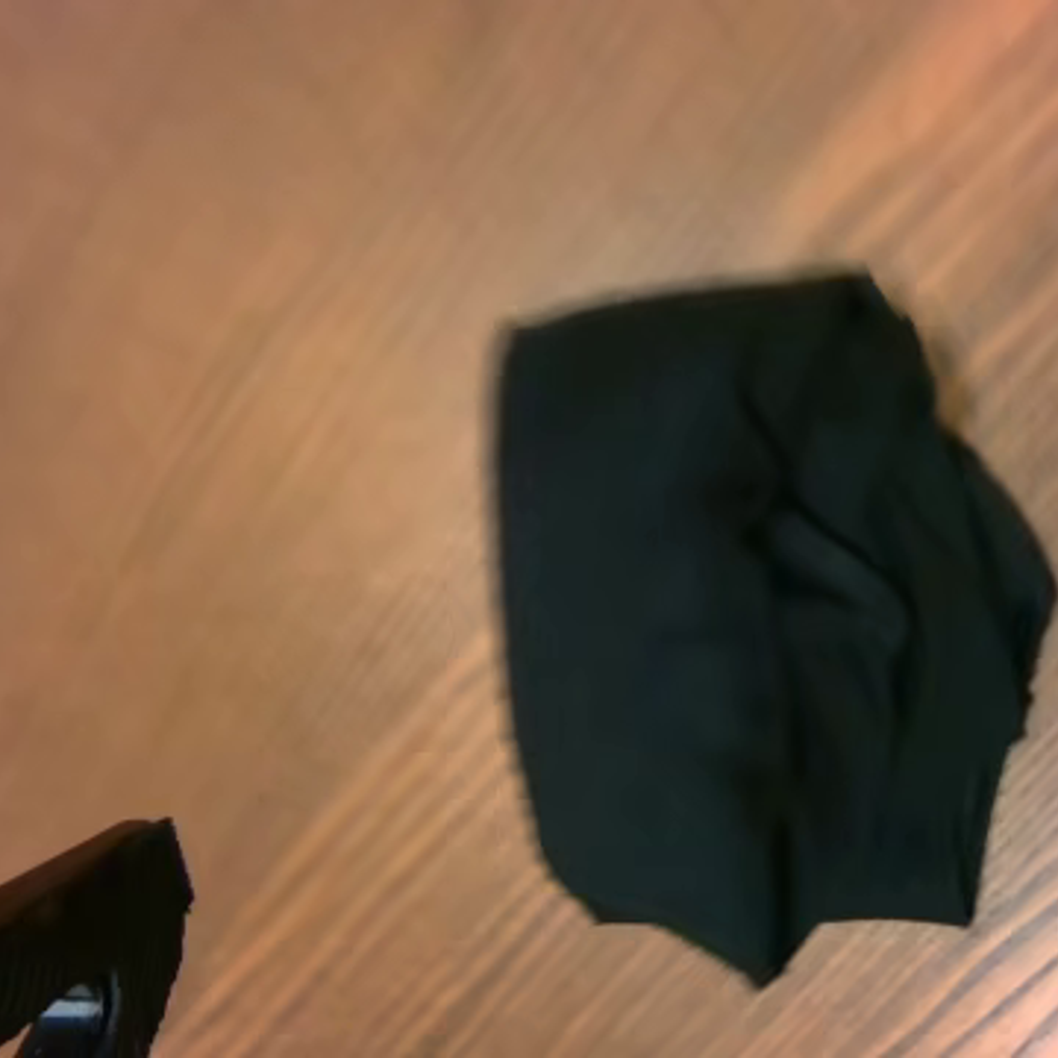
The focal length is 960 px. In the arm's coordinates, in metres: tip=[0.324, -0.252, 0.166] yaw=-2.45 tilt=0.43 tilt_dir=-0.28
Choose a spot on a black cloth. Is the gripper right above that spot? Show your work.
Black cloth: pixel (783, 583)
Going straight down, the gripper lands at: (791, 607)
Offset right in the image ≈ -0.003 m
Offset up in the image ≈ 0.006 m
Image right, in the arm's axes = (cos(yaw), sin(yaw)) = (cos(-2.45), sin(-2.45)) = (-0.770, -0.638)
Image up, in the arm's axes = (-sin(yaw), cos(yaw)) = (0.638, -0.770)
Move = offset right × image right + offset up × image up = -0.003 × (-0.770, -0.638) + 0.006 × (0.638, -0.770) = (0.006, -0.003) m
Goal = tip + move = (0.324, -0.252) + (0.006, -0.003) = (0.330, -0.255) m
Length of the move = √(0.006² + (-0.003)²) = 0.007 m
Lined up (within 0.02 m)? 0.007 < 0.02, so yes
